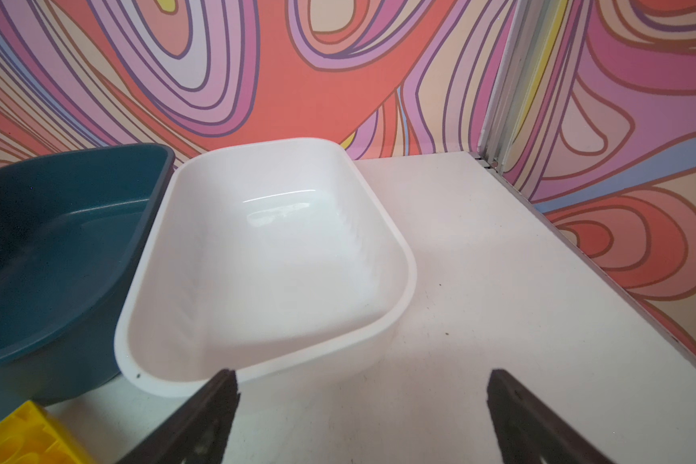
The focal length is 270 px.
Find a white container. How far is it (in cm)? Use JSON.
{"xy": [273, 284], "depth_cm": 23.2}
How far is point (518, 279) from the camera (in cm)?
24.2
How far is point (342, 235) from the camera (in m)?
0.279
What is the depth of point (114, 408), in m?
0.165
